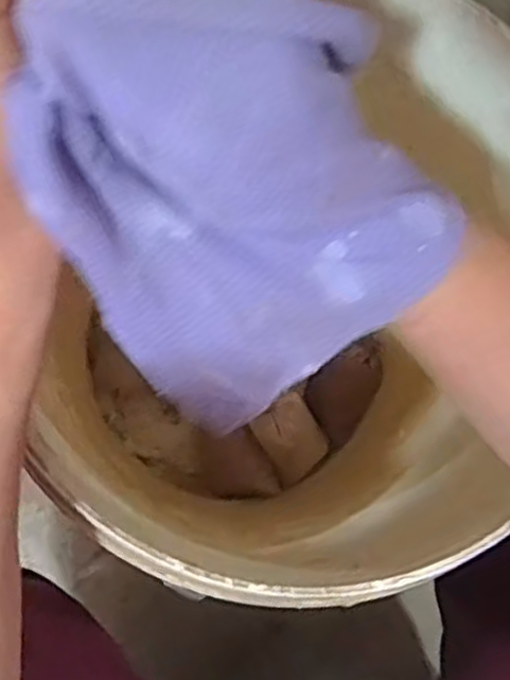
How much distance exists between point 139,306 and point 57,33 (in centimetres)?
9.1

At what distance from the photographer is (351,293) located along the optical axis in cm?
23.7

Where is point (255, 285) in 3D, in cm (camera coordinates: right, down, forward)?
(0.0, -1.8, 23.7)

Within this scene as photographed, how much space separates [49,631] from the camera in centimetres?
37.1

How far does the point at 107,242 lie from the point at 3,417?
0.216 feet

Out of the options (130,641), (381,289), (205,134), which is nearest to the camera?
(205,134)

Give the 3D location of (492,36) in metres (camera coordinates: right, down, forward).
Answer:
(0.116, -0.150, 0.359)

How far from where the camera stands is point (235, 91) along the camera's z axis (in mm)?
184

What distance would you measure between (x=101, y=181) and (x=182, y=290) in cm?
4.5

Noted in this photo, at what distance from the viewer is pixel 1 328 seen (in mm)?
216

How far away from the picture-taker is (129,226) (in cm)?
22.0

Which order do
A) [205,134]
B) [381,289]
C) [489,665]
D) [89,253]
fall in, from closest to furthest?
[205,134] → [89,253] → [381,289] → [489,665]

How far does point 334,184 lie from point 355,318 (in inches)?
1.97

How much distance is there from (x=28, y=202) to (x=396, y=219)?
10.9 centimetres

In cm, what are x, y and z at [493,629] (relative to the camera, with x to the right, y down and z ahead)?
(12.8, 15.6, 42.7)

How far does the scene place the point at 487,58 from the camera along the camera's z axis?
37.3 centimetres

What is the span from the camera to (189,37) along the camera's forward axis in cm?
17.3

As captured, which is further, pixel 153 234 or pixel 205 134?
pixel 153 234

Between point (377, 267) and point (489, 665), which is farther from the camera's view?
point (489, 665)

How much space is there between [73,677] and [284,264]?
0.247m

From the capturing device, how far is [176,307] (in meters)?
0.233

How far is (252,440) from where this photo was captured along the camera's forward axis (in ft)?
2.049
